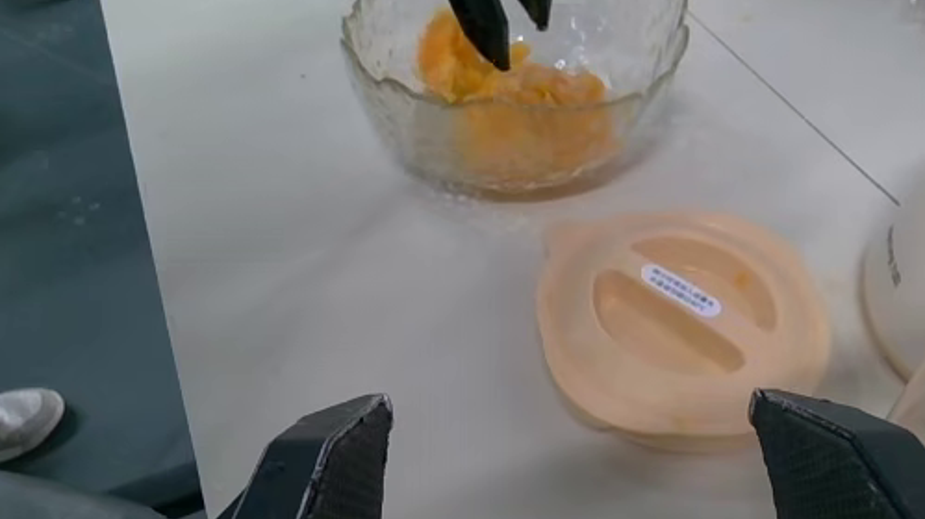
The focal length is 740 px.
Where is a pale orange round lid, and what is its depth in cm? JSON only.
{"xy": [673, 314], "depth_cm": 30.6}
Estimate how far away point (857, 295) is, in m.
0.35
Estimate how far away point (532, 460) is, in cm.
29.3
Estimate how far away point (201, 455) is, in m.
0.29
